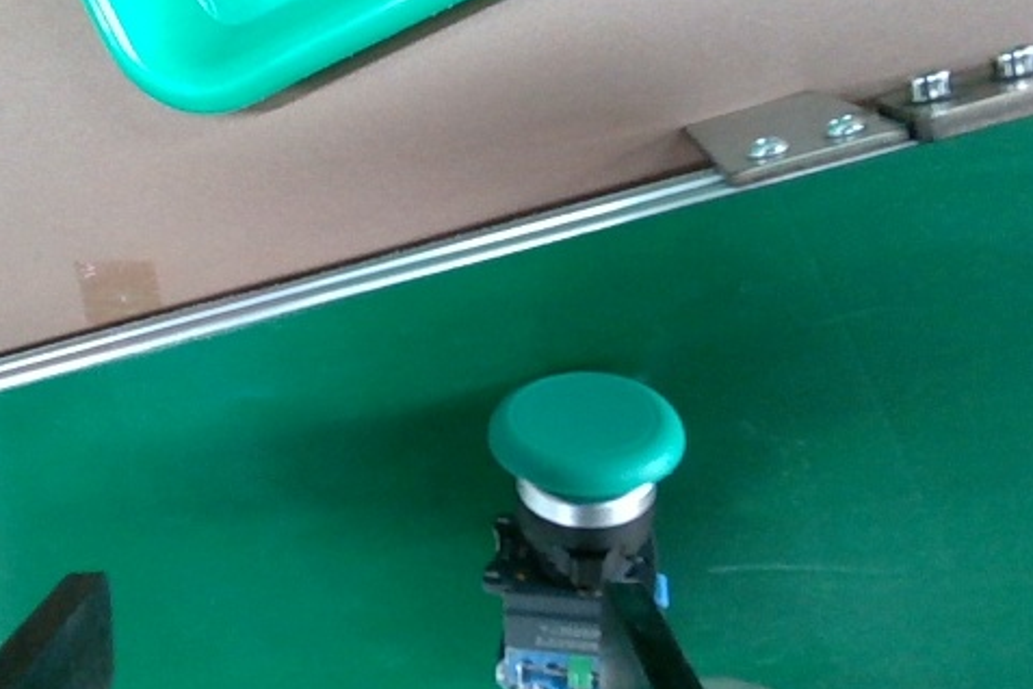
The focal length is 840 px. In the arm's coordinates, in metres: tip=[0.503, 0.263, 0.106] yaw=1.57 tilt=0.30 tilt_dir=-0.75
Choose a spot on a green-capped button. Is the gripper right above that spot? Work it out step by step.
Green-capped button: at (581, 512)
Spot straight below the gripper: (408, 485)
Gap right in the image ≈ 0.041 m
Gap up in the image ≈ 0.016 m (measured parallel to the ground, though from here the point appears below the landing spot)
Image right, in the arm's axes = (cos(yaw), sin(yaw)) = (cos(1.57), sin(1.57)) = (0.001, 1.000)
Image up, in the arm's axes = (-sin(yaw), cos(yaw)) = (-1.000, 0.001)
Move = gap right × image right + gap up × image up = 0.041 × (0.001, 1.000) + 0.016 × (-1.000, 0.001) = (-0.016, 0.041) m
Goal = tip + move = (0.503, 0.263) + (-0.016, 0.041) = (0.487, 0.304) m
Length of the move = √((-0.016)² + 0.041²) = 0.044 m
Lined up (within 0.02 m)? 0.044 ≥ 0.02, so no
